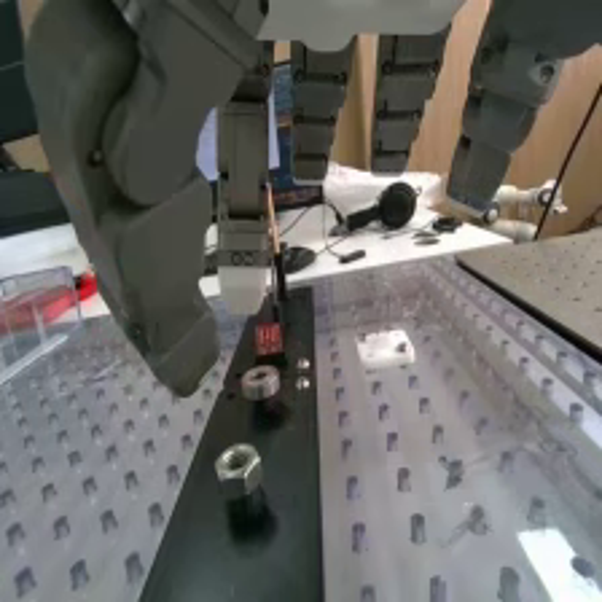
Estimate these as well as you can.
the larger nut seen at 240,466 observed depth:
6.5 in
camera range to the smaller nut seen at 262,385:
8.6 in
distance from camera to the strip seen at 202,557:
5.7 in
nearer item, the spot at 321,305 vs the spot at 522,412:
the spot at 522,412
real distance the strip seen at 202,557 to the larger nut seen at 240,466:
1.2 in
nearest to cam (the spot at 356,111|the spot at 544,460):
the spot at 544,460
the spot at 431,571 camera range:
5.3 in
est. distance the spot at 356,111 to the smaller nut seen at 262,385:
103.9 in
